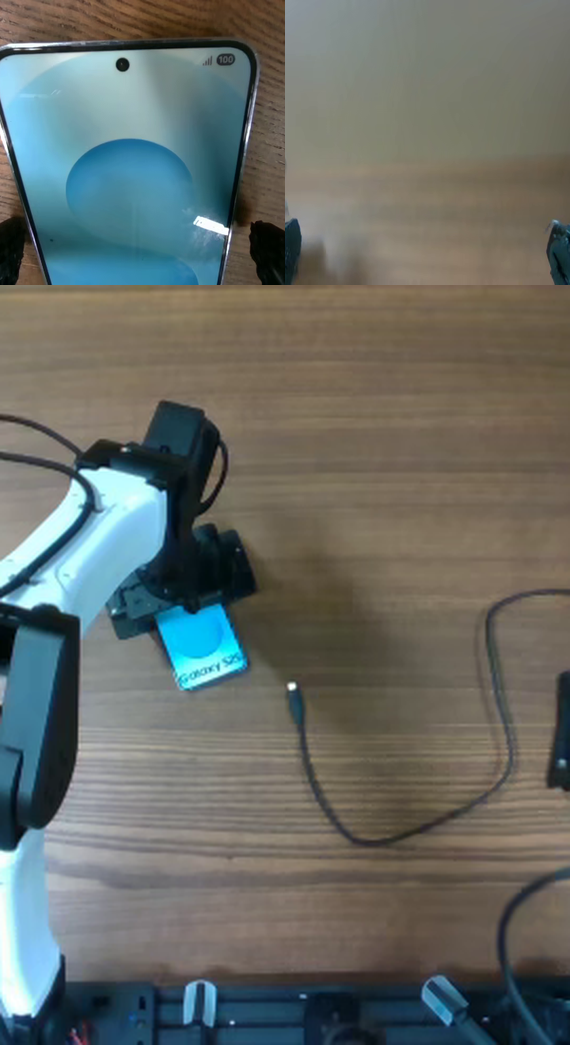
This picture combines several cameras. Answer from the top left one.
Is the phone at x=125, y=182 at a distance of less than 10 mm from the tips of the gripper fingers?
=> No
